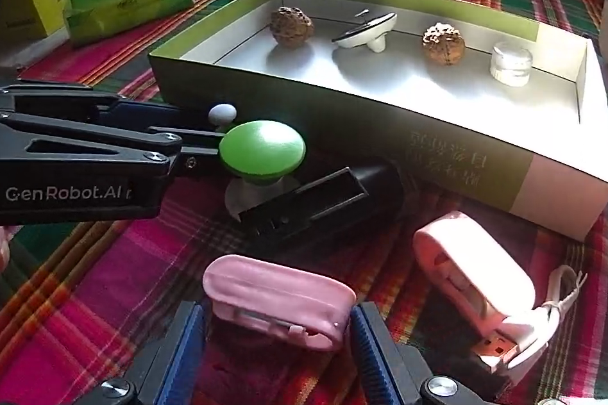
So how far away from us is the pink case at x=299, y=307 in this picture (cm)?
Around 11.1 cm.
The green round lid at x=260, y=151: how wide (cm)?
Close to 3.2 cm.
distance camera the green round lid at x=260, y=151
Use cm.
That's 14.4 cm.
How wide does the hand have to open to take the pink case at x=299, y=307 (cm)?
Probably around 2.1 cm.
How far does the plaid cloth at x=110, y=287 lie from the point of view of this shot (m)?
About 0.154 m from the camera.
